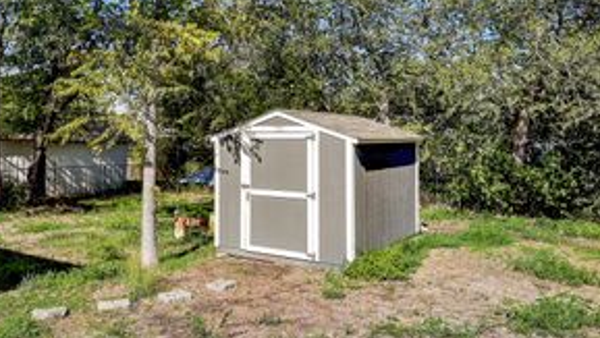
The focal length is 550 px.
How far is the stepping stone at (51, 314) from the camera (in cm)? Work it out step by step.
Edges: (30, 315), (68, 312)
Actual size ≈ 38.8 cm
Size in pixels = √((68 - 30)² + (315 - 312)²) = 38 px
Depth = focal length · actual size / size in pixels = 550 · 38.8 / 38 = 561.6 cm
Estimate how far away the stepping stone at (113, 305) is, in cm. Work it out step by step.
Edges: (96, 306), (131, 303)
Actual size ≈ 38.0 cm
Size in pixels = √((131 - 96)² + (306 - 303)²) = 35 px
Depth = focal length · actual size / size in pixels = 550 · 38.0 / 35 = 597.1 cm
